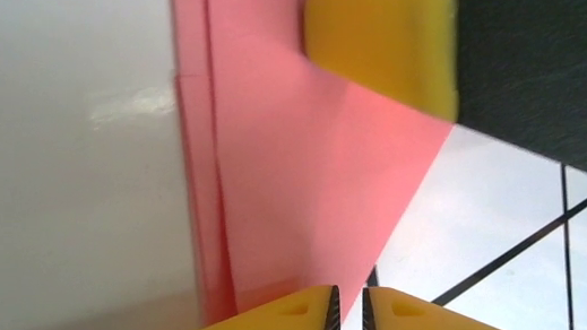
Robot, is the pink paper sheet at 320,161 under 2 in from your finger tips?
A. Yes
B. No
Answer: A
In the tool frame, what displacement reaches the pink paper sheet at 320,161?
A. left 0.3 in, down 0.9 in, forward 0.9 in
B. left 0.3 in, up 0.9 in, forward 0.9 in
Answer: B
